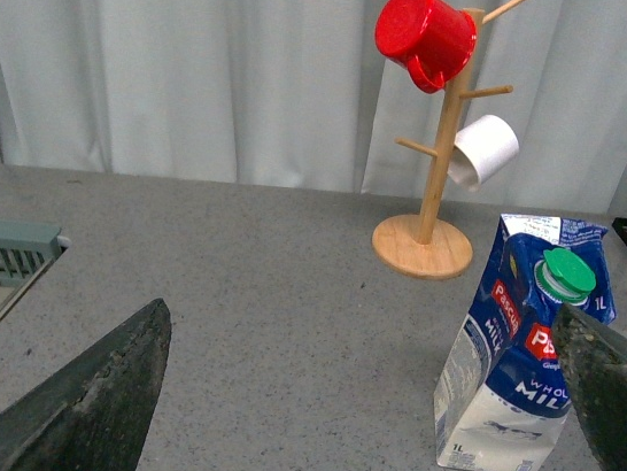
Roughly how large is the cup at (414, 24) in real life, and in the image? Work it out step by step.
Physical size: about 9.2 cm
Opposite edges: (389, 1), (462, 68)
Apparent size = sqrt((462 - 389)^2 + (68 - 1)^2) = 99 px
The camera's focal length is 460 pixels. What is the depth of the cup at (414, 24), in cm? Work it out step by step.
Distance = focal length * physical size / apparent size = 460 * 9.2 / 99 = 42.7 cm
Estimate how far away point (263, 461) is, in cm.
35.8
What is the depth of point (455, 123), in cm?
49.9
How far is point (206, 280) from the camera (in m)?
0.531
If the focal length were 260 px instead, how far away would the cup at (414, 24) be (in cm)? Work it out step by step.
Distance = focal length * physical size / apparent size = 260 * 9.2 / 99 = 24.2 cm
